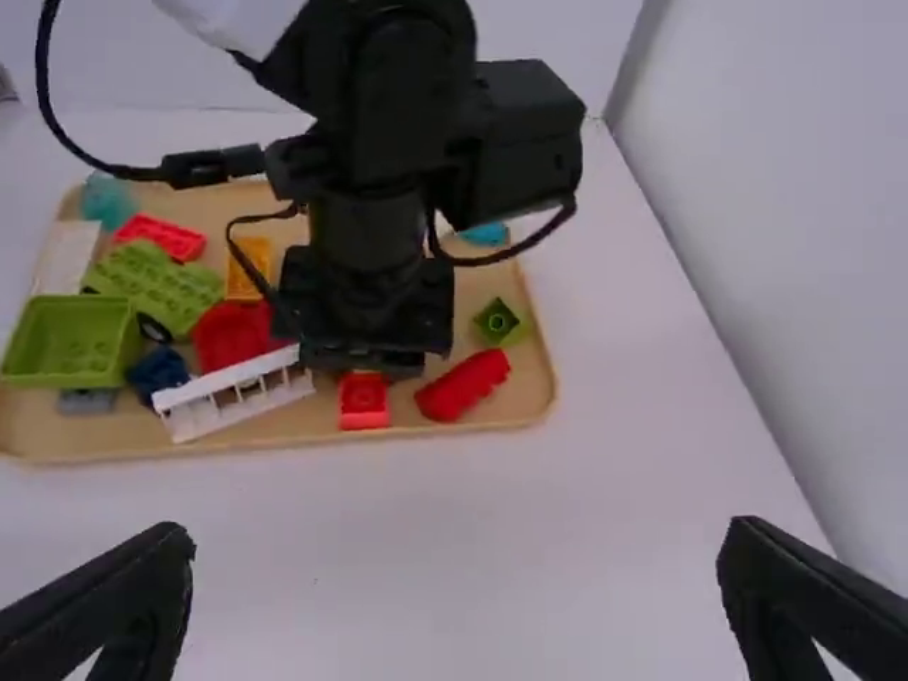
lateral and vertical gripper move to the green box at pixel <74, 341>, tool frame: 25.9 centimeters to the left and 8.5 centimeters down
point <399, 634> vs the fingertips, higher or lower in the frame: Lower
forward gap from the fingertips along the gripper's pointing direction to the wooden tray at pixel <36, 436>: 21.9 centimeters
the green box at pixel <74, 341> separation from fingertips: 37.9 centimeters
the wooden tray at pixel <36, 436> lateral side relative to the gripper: Left
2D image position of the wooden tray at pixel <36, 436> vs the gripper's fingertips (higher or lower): Higher
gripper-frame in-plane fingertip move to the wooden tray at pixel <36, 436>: 26.9 centimeters to the left and 13.1 centimeters down
